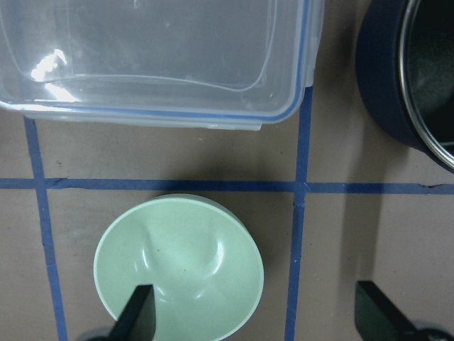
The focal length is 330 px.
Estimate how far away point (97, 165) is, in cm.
29.8
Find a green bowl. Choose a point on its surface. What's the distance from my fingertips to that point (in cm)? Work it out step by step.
Where the fingertips would meet: pixel (252, 289), depth ≈ 16.0 cm
Green bowl: pixel (181, 244), depth ≈ 31.3 cm
Ahead = object depth - fingertip depth = 31.3 - 16.0 = 15.3 cm
Right of the fingertips ≈ -5.6 cm
Down from the fingertips ≈ 1.3 cm
Distance = sqrt(ahead^2 + right^2 + down^2) = sqrt(15.3^2 + (-5.6)^2 + 1.3^2) = 16.3 cm
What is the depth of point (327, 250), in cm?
31.4
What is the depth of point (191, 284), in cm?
31.9
